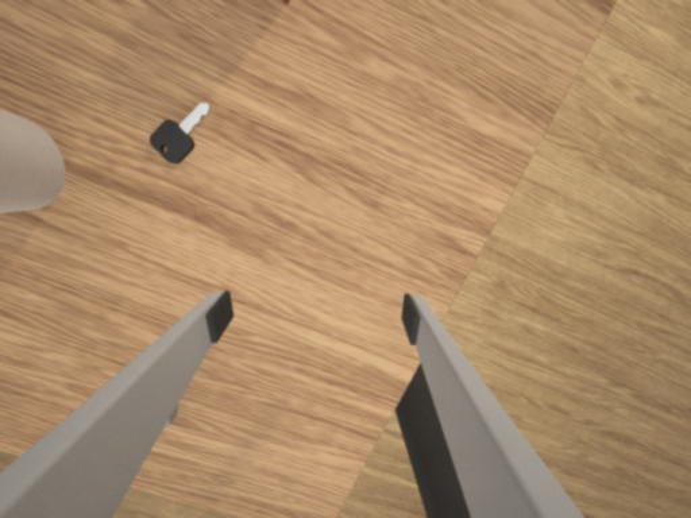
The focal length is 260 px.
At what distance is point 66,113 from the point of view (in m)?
0.148

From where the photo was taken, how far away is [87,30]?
0.141 meters

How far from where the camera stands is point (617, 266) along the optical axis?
3.570 feet

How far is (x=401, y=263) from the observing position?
0.174 meters

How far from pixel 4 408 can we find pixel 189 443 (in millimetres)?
127

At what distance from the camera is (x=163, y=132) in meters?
0.150

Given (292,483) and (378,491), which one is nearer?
(292,483)

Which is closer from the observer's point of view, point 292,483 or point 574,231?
point 292,483

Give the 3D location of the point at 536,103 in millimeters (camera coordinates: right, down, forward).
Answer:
(116, -95, 158)

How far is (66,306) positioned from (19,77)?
0.134m

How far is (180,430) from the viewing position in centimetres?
19.2

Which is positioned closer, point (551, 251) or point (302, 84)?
point (302, 84)

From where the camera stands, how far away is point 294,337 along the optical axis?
18.2cm

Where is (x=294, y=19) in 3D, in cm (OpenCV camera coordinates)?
(-2.8, -13.3, 14.4)

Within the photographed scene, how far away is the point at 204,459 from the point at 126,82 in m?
0.257

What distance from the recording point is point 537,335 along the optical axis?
1.135 meters

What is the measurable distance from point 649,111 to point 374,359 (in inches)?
58.97
